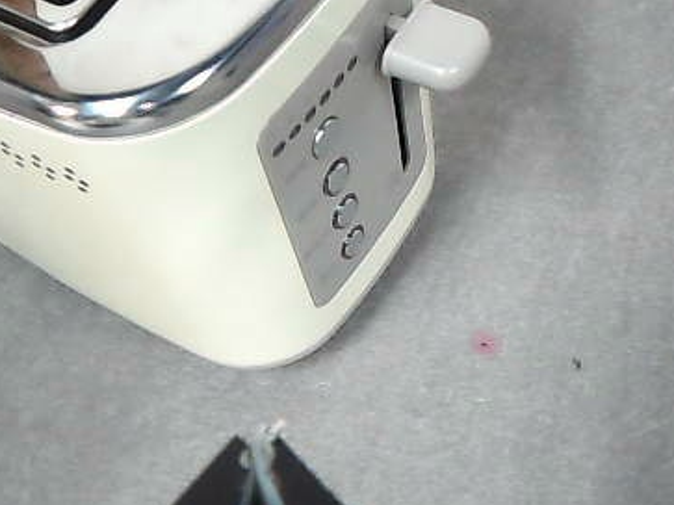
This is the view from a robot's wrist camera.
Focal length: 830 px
**If the toaster at (188, 125) and the button at (340, 171) were packed into a tray keeping their left-to-right order from the photo, which end would the button at (340, 171) go in, right or left?**
right

**Which way, left or right in the camera's view, would the button at (340, 171) move if kicked on the side turned away from the toaster at (188, 125)?**
left

